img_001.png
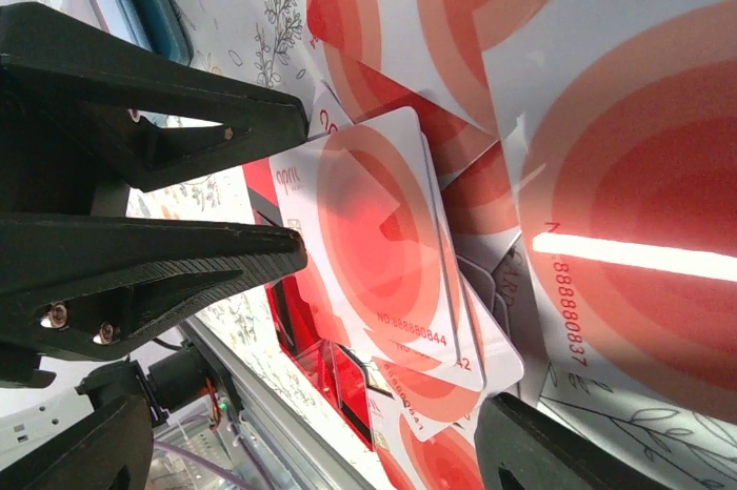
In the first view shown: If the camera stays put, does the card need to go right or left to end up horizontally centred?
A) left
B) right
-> A)
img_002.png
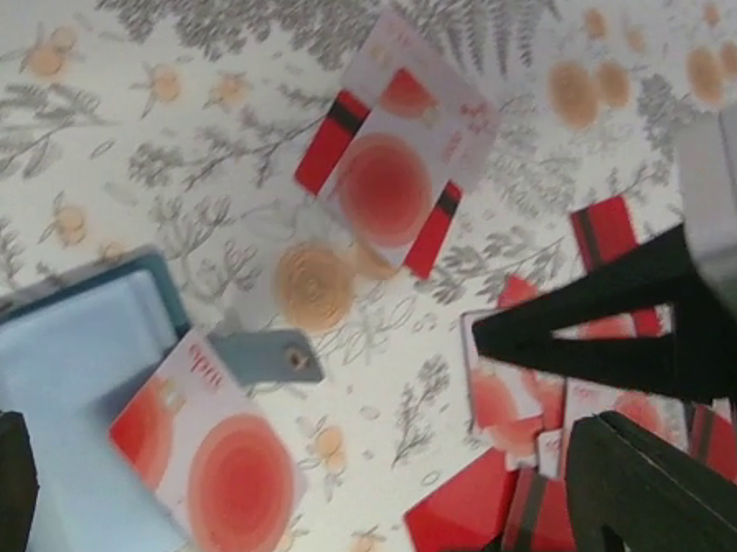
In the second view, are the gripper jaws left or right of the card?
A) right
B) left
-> A)
